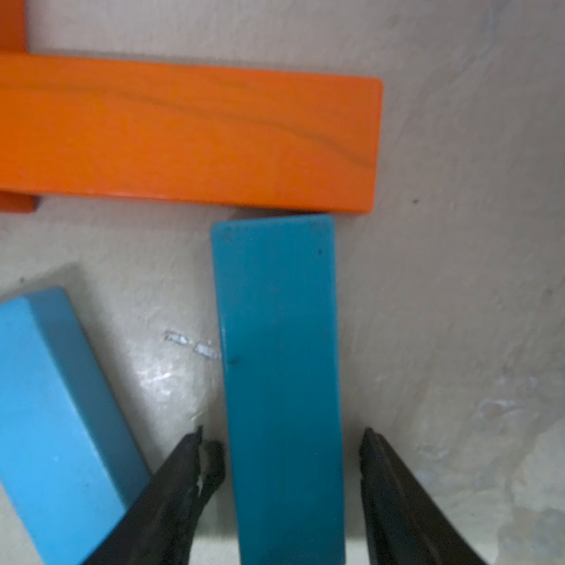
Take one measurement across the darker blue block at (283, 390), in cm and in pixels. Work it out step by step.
Actual size ~ 2.8 cm
Edge pixels: (225, 393), (339, 389)
Size in the image = sqrt((339 - 225)**2 + (393 - 389)**2) = 114 px
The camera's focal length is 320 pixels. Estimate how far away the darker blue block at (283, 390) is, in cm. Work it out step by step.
Depth = focal length * actual size / size in the image = 320 * 2.8 / 114 = 7.9 cm
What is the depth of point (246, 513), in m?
0.080
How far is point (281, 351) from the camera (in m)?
0.077
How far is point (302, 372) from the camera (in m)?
0.077
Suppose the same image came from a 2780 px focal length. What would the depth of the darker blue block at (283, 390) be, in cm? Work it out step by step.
Depth = focal length * actual size / size in the image = 2780 * 2.8 / 114 = 68.3 cm
